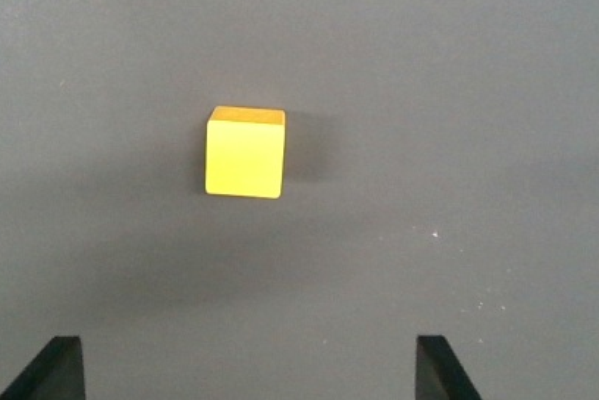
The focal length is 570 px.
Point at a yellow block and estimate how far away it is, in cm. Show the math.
Pixel: (244, 137)
Opposite edges: (242, 194), (247, 108)
Apparent size = sqrt((247 - 242)^2 + (194 - 108)^2) = 86 px
Real size ≈ 6.0 cm
Depth = focal length * real size / apparent size = 570 * 6.0 / 86 = 39.8 cm
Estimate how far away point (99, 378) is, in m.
0.47
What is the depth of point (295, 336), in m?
0.46
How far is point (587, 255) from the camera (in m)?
0.44
